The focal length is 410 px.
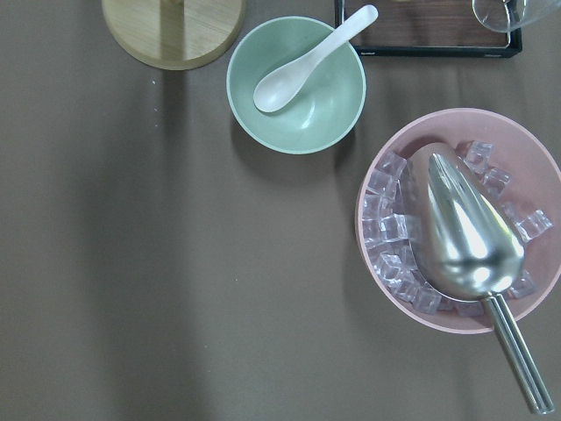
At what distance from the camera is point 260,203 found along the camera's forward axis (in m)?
0.432

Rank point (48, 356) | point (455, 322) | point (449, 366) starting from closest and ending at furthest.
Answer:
point (455, 322) < point (48, 356) < point (449, 366)

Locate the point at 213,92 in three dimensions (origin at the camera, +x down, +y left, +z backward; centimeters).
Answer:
(-12.5, 7.3, -43.6)

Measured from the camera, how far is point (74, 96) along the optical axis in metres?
0.421

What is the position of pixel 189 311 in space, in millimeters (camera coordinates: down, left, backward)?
(106, 95, -418)

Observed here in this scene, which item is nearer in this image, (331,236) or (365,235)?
(365,235)

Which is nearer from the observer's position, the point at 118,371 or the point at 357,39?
the point at 118,371

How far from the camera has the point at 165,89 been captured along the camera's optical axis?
43.1 centimetres

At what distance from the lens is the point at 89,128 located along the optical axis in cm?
42.0

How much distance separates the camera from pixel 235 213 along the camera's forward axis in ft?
1.408

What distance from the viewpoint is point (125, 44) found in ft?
1.383

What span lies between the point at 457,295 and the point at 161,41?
0.383 metres

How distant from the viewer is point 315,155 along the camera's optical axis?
0.442 m

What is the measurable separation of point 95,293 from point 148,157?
5.84 inches

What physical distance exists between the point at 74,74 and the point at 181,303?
0.863ft

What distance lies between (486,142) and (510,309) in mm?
162

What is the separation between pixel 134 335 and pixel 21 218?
0.538 ft

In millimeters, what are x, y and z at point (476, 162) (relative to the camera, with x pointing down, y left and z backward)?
(-47, -196, -408)

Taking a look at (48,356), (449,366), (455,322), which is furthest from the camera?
(449,366)

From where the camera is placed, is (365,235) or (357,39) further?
(357,39)

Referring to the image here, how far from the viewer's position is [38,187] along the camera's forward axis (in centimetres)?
41.1

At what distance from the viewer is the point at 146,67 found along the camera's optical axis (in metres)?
0.430

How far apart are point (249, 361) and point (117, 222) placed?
0.649 ft
